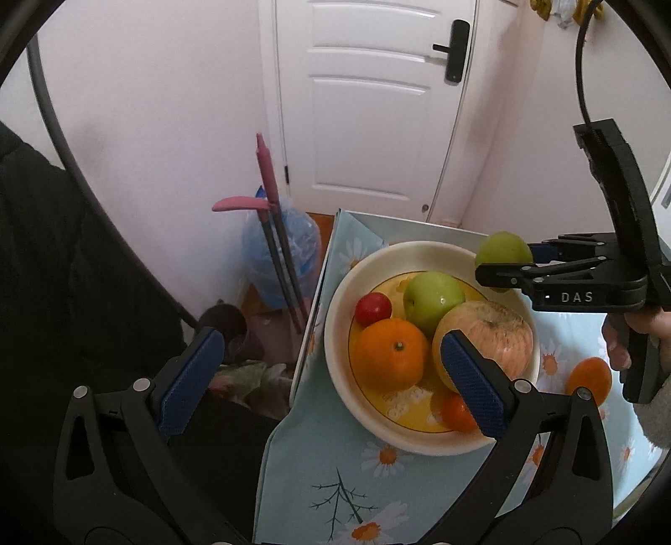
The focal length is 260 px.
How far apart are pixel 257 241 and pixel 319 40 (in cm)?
80.4

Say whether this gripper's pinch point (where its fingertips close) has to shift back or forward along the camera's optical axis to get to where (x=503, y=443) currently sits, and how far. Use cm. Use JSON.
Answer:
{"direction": "back", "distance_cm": 9.0}

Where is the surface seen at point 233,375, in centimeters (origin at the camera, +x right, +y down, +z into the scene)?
(-24.9, 29.5, 55.8)

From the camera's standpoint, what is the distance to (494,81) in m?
0.691

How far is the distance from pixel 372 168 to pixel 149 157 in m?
0.942

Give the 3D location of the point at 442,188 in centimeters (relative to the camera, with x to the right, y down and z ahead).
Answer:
(52.5, -33.0, 114.8)

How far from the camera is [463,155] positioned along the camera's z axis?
0.990 m

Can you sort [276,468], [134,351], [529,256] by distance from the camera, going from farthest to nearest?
[134,351] > [529,256] > [276,468]

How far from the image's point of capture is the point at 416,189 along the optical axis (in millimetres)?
1191

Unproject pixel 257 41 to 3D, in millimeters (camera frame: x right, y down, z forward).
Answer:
(-296, -834, 710)

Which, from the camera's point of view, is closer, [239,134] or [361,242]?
[361,242]

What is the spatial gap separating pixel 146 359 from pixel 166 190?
17.35 inches

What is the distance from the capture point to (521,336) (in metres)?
0.121

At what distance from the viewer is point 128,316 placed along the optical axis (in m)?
0.262

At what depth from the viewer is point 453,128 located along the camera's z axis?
0.907 m

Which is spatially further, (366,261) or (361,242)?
(361,242)

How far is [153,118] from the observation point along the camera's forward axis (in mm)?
419

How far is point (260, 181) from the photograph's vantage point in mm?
1097

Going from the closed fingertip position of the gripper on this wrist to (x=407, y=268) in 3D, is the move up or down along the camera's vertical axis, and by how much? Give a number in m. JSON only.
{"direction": "up", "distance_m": 0.023}

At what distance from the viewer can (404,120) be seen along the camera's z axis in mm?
938

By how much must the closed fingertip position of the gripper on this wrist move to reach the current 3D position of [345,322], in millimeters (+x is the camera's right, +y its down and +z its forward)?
(10, 19, 78)

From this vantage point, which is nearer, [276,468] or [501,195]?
[276,468]

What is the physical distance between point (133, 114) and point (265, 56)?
676 mm

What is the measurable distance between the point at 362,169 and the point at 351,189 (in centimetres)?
13.4

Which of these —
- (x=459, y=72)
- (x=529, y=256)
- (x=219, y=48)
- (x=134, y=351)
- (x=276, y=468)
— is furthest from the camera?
(x=459, y=72)

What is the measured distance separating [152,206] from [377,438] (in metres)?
0.633

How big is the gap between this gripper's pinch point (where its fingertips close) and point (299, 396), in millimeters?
73
